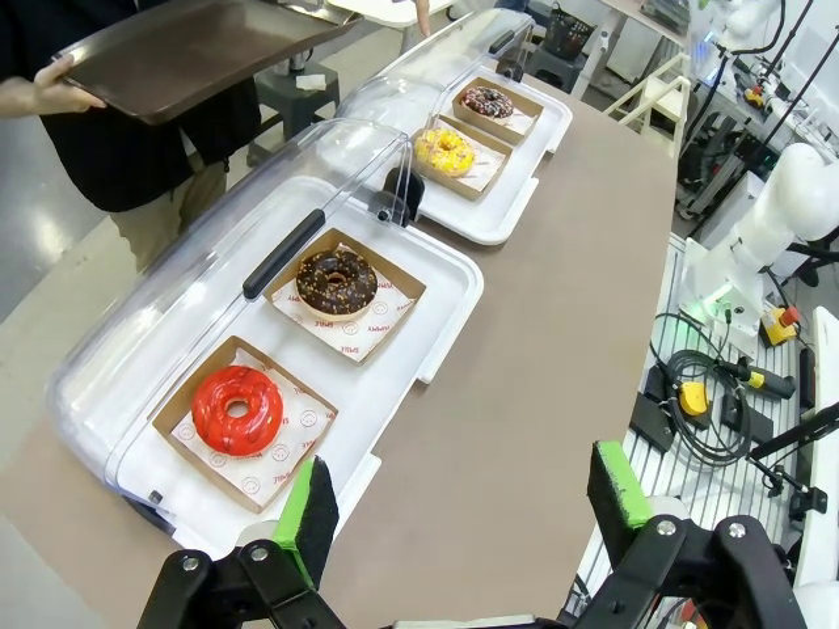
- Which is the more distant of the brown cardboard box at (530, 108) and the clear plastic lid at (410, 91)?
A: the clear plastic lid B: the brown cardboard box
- B
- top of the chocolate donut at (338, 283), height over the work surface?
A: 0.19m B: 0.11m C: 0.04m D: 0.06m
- C
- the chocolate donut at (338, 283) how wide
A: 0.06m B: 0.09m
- B
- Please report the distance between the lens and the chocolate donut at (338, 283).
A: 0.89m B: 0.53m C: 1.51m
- B
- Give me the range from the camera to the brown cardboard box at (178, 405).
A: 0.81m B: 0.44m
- B
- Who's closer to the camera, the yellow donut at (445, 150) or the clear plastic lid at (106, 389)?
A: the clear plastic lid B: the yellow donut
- A
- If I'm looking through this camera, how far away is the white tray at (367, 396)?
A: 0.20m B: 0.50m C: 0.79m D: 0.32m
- B
